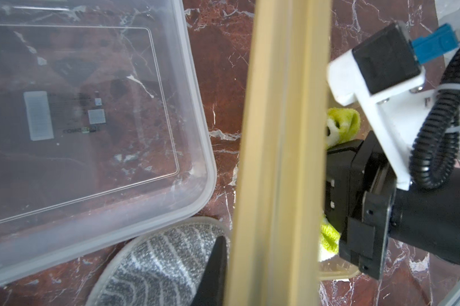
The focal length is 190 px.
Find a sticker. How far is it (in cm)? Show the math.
Position in the image: (37, 107)
Edges: (34, 91), (42, 139)
Size in pixels = √((42 - 34)² + (139 - 91)²) = 49 px
Actual size ≈ 3.6 cm
Distance = focal length · actual size / size in pixels = 190 · 3.6 / 49 = 14.0 cm
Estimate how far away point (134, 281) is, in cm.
15.3
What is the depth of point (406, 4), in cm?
36.8
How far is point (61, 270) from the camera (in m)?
0.15
